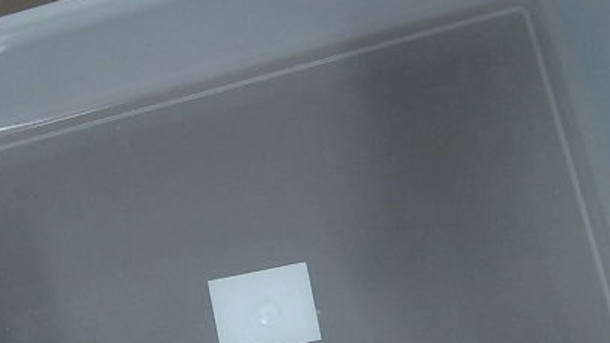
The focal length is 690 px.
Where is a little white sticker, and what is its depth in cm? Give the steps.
Location: (263, 309)
Edges: (216, 319), (313, 300)
Size in pixels = √((313 − 216)² + (319 − 300)²) = 99 px
Actual size ≈ 4.4 cm
Distance = focal length × actual size ÷ size in pixels = 690 × 4.4 ÷ 99 = 30.7 cm
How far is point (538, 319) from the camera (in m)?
0.296
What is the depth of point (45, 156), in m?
0.322
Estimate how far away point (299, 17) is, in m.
0.275
